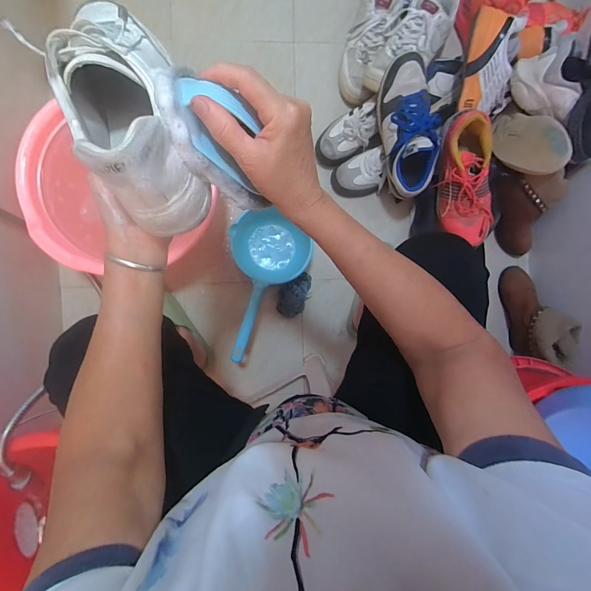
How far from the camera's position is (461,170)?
64.5 centimetres

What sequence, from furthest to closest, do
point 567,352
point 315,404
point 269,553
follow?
point 567,352
point 315,404
point 269,553

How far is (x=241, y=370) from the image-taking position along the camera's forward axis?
2.682 ft

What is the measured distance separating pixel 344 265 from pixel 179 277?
59.4 cm

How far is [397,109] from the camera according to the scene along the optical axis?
0.65m

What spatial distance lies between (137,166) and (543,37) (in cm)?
92.6

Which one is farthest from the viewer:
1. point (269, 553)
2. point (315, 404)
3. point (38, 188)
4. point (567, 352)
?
point (567, 352)

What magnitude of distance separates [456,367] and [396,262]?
0.11 metres

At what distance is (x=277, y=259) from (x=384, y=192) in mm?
327

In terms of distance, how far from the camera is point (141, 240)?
298 mm

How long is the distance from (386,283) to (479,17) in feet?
2.31

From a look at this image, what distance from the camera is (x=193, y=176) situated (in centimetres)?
25.9

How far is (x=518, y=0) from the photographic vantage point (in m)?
0.70

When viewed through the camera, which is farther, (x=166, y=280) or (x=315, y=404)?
(x=166, y=280)

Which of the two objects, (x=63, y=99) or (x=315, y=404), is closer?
(x=63, y=99)

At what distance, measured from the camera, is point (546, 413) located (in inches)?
22.20

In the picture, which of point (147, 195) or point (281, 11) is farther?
point (281, 11)

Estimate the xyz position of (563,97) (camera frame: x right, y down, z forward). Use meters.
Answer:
(0.582, -0.429, 0.676)

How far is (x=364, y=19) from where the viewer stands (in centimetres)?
71.8

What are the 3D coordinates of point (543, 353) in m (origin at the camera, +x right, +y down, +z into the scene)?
(0.608, 0.141, 0.766)

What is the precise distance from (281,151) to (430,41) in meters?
0.70

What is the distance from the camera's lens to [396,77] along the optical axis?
2.107 ft

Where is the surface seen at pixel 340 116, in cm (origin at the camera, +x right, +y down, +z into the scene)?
(11.4, -45.1, 78.4)
